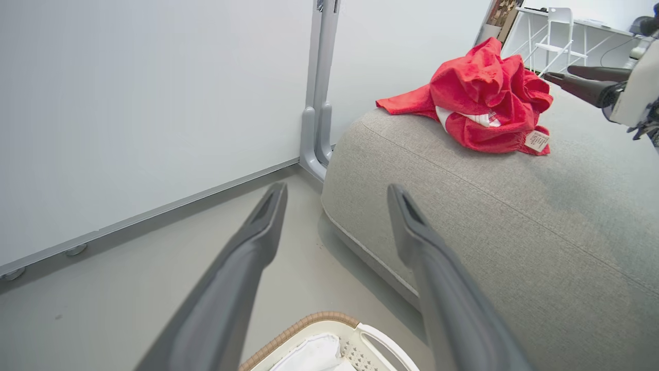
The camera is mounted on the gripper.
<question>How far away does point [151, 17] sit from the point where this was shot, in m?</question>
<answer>about 0.381 meters</answer>
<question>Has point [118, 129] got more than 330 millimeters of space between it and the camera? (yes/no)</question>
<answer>yes</answer>
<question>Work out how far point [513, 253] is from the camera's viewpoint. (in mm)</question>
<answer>about 310 millimeters</answer>
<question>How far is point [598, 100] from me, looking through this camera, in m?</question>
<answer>about 0.298 meters</answer>
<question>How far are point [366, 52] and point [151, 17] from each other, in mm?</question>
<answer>about 554 millimeters</answer>
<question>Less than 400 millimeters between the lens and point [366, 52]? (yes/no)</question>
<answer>no</answer>
